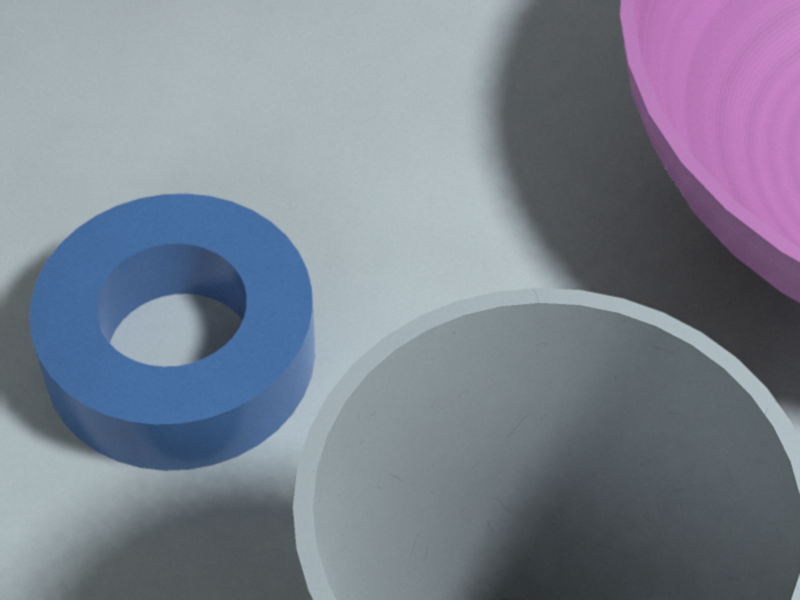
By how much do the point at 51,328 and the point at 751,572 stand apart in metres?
0.159

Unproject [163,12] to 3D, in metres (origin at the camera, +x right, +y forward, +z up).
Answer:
(-0.061, 0.444, 0.074)

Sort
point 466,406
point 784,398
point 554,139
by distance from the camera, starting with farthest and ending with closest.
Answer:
point 554,139 → point 784,398 → point 466,406

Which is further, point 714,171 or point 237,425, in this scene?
point 714,171

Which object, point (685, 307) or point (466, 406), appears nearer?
point (466, 406)

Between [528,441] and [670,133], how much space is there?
8.2 cm

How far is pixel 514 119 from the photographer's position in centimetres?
42.4

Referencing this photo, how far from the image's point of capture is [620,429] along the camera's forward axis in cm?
30.2

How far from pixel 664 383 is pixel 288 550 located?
0.336 feet

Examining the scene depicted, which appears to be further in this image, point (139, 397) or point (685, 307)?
point (685, 307)

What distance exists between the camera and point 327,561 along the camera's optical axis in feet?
0.881

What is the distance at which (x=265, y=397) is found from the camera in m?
0.358

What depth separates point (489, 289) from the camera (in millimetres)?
395

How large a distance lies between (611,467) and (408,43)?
0.539ft

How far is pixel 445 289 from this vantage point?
15.53 inches

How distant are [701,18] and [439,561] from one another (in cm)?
16.0

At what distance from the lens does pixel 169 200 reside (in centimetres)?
38.4

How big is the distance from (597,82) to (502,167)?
0.037 meters

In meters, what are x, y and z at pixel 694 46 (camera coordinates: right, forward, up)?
(0.070, 0.412, 0.061)

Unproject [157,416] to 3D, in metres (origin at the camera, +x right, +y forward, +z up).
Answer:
(-0.049, 0.352, -0.024)

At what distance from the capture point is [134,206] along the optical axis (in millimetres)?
383

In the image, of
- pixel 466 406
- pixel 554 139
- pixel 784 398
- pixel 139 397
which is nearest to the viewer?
pixel 466 406

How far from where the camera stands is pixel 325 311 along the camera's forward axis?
391mm
